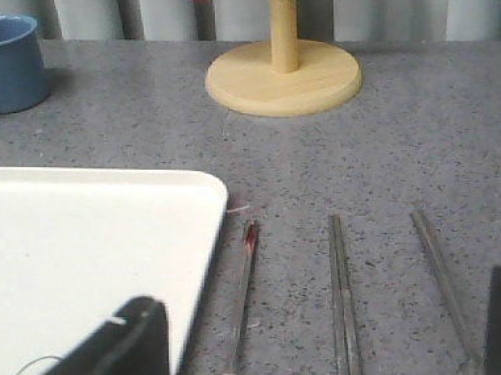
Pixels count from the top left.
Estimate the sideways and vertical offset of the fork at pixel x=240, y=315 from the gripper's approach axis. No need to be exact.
5 centimetres to the left, 14 centimetres down
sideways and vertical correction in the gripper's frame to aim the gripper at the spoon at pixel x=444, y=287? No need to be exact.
7 centimetres to the right, 13 centimetres down
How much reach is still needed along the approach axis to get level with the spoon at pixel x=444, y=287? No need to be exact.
Approximately 24 centimetres
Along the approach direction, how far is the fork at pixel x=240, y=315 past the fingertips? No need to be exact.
Approximately 22 centimetres
